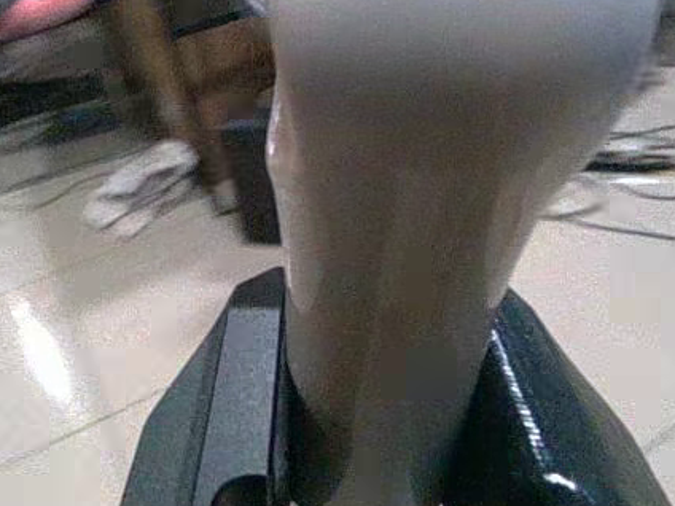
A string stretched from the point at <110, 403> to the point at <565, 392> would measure 42 in.
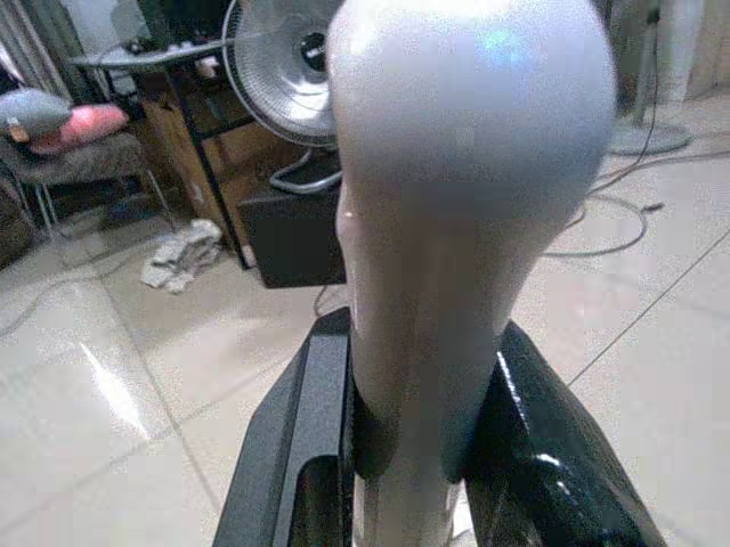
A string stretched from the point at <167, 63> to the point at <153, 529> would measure 40 in.
